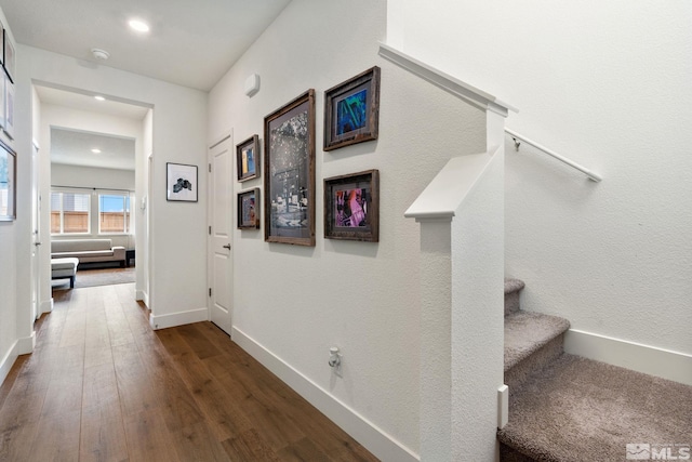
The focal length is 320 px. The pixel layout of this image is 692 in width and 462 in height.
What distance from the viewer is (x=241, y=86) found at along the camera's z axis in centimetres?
294

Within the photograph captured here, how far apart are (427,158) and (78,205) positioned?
10629 mm

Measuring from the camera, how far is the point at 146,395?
7.01 ft

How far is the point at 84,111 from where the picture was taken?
14.0ft

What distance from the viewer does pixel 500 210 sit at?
1.17 metres

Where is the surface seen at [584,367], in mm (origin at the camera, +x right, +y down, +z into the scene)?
(1203, 688, 1616)

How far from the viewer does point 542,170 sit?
1.90 m

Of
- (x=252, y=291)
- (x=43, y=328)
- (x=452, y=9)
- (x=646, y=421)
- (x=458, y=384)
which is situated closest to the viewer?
(x=458, y=384)

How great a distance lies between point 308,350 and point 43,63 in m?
3.42

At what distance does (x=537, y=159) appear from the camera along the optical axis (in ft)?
6.28

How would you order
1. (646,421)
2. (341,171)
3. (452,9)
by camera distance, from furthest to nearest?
(452,9) > (341,171) > (646,421)

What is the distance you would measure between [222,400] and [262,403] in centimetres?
27

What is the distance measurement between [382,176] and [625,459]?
4.34 feet

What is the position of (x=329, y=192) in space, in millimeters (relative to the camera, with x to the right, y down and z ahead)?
(-97, -225, 1849)

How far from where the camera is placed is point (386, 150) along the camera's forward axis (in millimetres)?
1521

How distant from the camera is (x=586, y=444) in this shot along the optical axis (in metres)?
1.07

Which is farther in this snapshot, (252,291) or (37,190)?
(37,190)

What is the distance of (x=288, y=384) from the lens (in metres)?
2.26

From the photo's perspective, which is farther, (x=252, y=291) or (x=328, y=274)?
(x=252, y=291)

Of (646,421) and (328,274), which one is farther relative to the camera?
(328,274)

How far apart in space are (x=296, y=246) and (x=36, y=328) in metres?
3.43

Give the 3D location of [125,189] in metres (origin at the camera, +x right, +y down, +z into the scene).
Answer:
(-6.22, -1.16, 9.05)

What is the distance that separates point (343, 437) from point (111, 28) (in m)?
3.35
